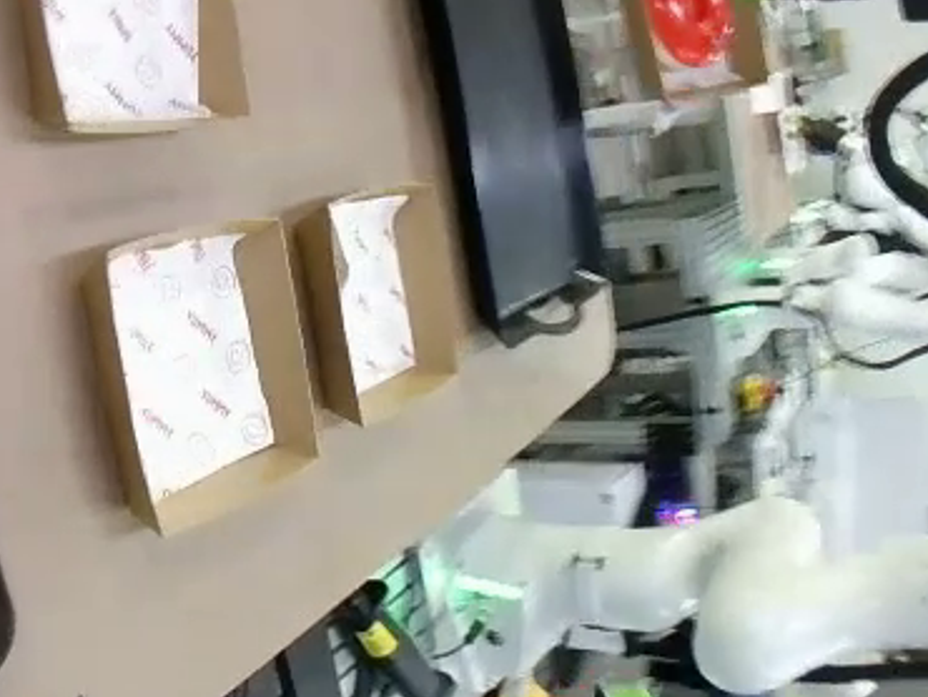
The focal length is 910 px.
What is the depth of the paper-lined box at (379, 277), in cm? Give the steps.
Physical size ≈ 15.3 cm
Edges: (366, 194), (400, 409)
Size in the image = √((400 − 366)² + (409 − 194)²) = 218 px
Distance = focal length × physical size / size in the image = 910 × 15.3 / 218 = 63.9 cm
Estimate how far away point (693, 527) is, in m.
0.926
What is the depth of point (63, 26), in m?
0.410
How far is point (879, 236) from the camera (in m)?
2.260
